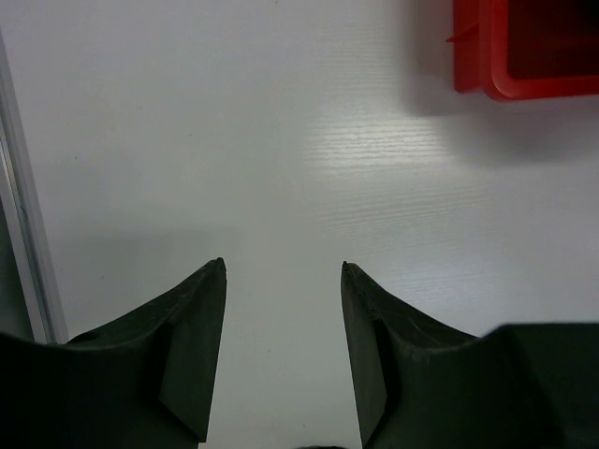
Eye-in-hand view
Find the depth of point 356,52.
12.1 inches

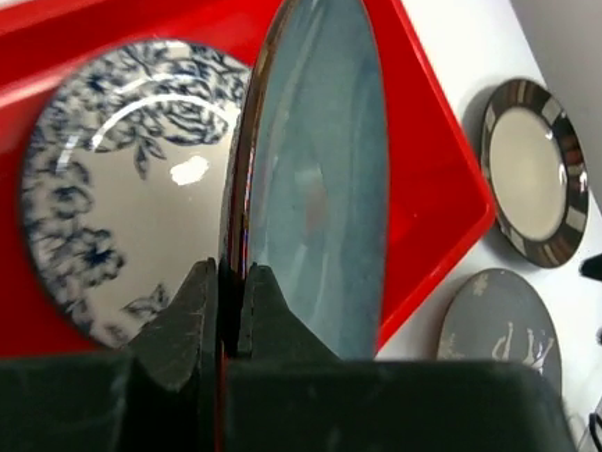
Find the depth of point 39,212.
11.8 inches

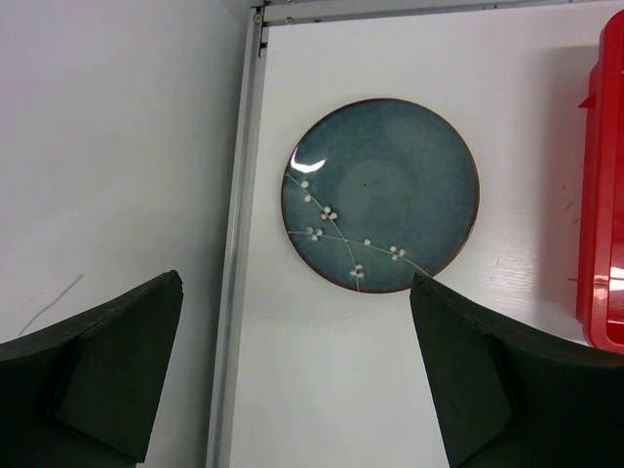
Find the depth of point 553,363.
2.4 inches

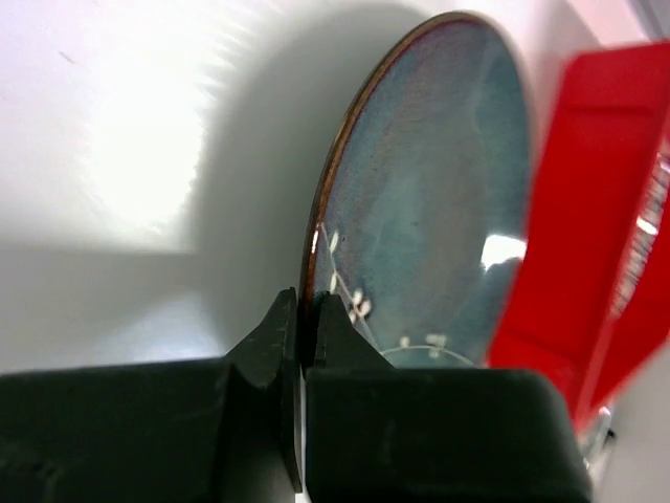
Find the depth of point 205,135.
5.4 inches

